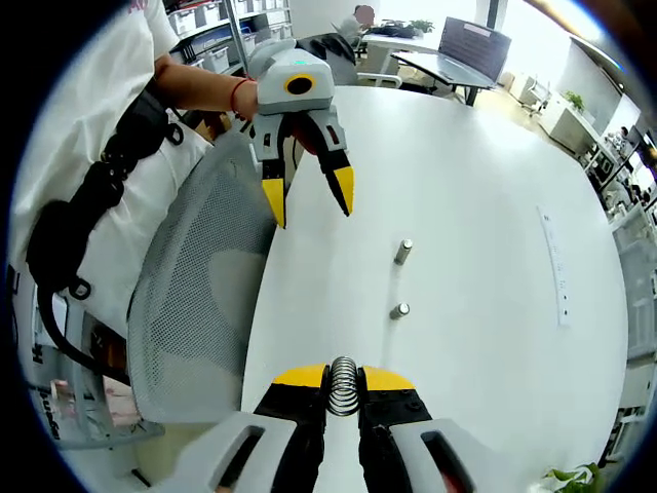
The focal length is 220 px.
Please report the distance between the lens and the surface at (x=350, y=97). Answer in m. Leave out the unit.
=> 0.52
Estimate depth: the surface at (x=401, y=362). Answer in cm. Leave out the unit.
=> 27
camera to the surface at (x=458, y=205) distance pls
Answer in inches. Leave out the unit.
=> 14
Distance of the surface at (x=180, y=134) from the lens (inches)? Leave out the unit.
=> 8
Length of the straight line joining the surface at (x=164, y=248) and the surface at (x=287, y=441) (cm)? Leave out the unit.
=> 28
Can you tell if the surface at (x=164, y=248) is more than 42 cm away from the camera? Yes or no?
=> no
